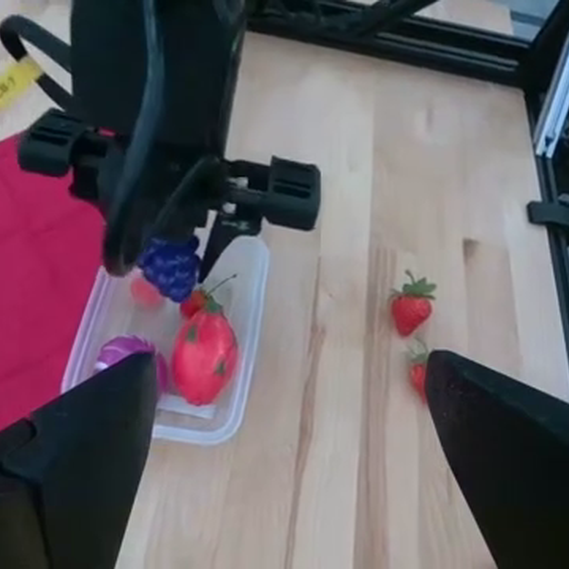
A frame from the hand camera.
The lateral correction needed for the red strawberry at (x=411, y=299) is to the right.
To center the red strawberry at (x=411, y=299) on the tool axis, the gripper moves 12.5cm right and 9.9cm down.
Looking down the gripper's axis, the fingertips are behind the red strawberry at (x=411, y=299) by 30.5cm.
